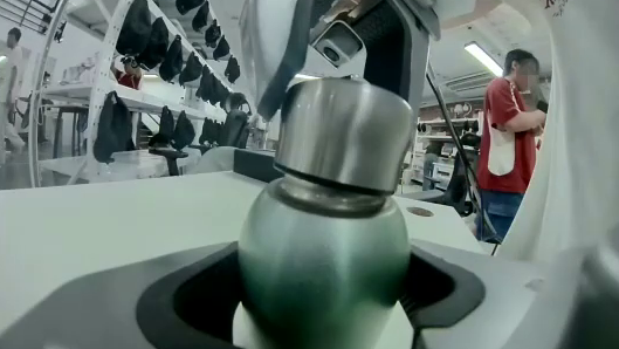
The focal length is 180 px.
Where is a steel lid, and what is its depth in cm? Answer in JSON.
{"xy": [341, 130], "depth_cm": 6.0}
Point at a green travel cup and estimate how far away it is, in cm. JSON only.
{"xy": [318, 269], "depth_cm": 5.7}
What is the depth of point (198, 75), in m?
1.017
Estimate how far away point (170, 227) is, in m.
0.169
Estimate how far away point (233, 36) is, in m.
2.849
